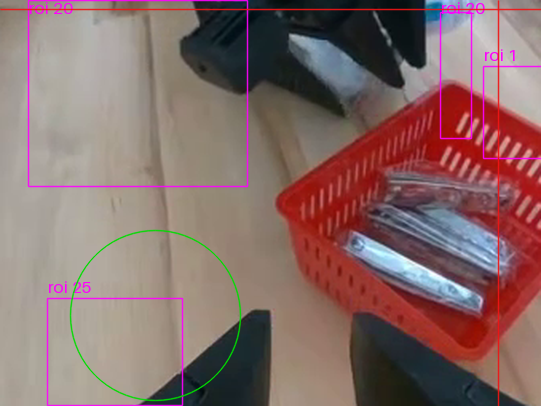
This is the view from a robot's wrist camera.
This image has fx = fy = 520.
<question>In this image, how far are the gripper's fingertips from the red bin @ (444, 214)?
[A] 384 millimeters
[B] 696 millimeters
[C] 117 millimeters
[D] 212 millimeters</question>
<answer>D</answer>
